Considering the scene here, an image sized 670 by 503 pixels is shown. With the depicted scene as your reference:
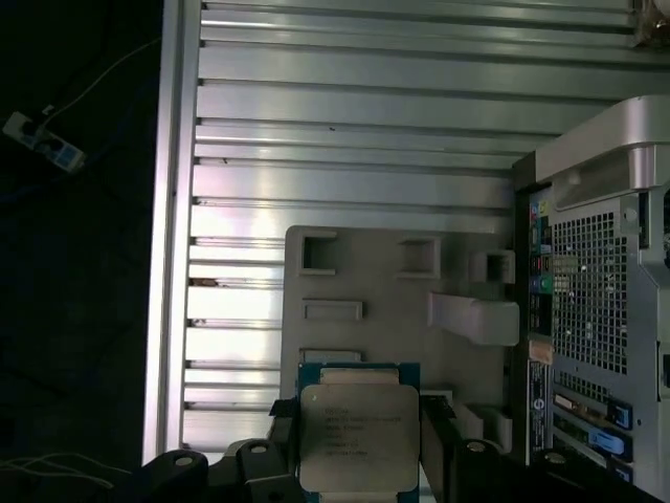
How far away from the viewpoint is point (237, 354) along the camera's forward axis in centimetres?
40.1

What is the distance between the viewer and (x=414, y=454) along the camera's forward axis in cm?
14.3

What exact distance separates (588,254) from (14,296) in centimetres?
142.1

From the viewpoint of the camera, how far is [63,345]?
1.187 m

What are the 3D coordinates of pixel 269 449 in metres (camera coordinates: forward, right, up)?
(0.108, -0.017, -0.050)

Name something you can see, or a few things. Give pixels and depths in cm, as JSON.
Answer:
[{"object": "case", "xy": [586, 315], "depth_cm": 31.1}, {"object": "grey fixture tray", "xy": [366, 277], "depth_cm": 40.3}, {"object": "cpu", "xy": [358, 445], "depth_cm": 14.3}]

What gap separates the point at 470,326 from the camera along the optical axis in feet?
0.920

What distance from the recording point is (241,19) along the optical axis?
41.5 centimetres

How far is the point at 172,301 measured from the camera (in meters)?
0.400

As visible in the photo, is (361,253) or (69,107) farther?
(69,107)

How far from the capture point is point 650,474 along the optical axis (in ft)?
0.815

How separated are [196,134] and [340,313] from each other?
22.6 centimetres

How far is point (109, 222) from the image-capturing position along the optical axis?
3.937 feet

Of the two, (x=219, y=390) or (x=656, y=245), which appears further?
(x=219, y=390)

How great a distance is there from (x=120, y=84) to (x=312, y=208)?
1.113 meters

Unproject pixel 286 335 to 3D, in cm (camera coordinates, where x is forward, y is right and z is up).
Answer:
(39.6, -4.6, -7.6)

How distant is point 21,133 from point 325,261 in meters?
1.229
